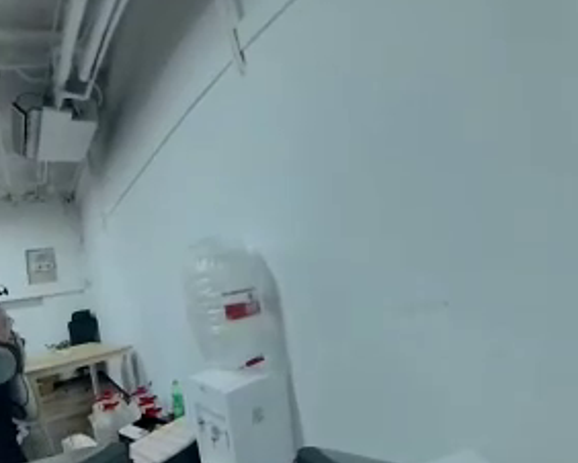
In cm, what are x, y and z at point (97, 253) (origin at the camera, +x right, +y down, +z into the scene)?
(-239.2, 19.6, 343.2)

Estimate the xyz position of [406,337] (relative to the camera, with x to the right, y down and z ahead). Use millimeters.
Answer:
(321, 266, 792)

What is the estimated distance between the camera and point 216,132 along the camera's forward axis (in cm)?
141.6

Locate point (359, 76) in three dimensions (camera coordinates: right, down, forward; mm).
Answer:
(210, -443, 894)

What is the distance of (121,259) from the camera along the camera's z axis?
8.662 ft

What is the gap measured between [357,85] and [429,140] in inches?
10.79

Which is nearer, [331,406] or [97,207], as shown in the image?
[331,406]

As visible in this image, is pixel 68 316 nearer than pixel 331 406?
No

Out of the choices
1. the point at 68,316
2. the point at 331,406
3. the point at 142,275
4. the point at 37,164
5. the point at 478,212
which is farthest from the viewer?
the point at 68,316

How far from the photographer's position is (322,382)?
981 mm

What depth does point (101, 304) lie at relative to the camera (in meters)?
3.522

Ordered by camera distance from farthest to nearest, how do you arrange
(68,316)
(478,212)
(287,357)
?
(68,316) → (287,357) → (478,212)

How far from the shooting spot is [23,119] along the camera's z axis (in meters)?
2.059

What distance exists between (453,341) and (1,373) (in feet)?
2.764

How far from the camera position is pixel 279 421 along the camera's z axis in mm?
1014

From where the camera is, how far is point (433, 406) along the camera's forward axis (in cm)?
71.4

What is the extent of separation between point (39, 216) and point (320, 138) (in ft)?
15.870

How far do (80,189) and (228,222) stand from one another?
12.493 feet

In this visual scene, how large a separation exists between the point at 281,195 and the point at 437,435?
887 mm

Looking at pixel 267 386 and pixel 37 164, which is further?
pixel 37 164

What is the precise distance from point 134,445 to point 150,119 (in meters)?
2.004

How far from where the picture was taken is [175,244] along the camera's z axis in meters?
1.772

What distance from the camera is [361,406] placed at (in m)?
0.865
